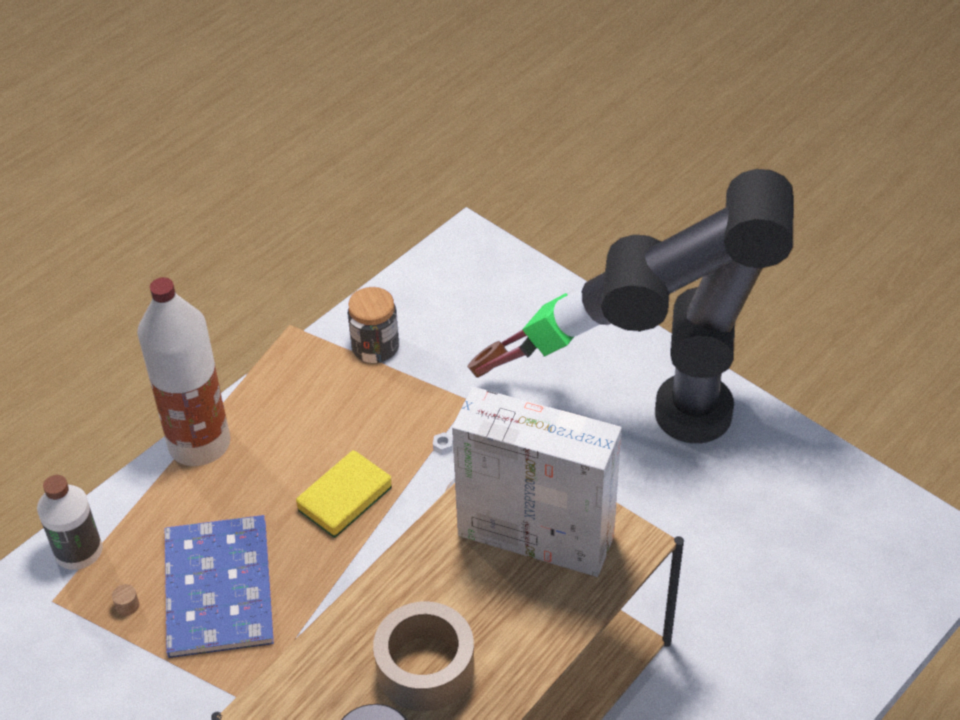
estimated depth of the sponge at x=344, y=493: 7.1 ft
the cylinder at x=125, y=599 / the book at x=217, y=586 distance: 0.4 ft
measured distance the spot at x=270, y=173 to the sponge at x=344, y=493: 6.6 ft
d(the spot at x=369, y=694, the bottle at x=183, y=377): 1.8 ft
measured depth of the cylinder at x=125, y=599: 6.8 ft
nearer of the book at x=217, y=586 and the spot at x=270, y=173: the book at x=217, y=586
the bottle at x=183, y=377 depth value: 6.9 ft
est. distance the spot at x=333, y=230 to the spot at x=189, y=633: 6.5 ft
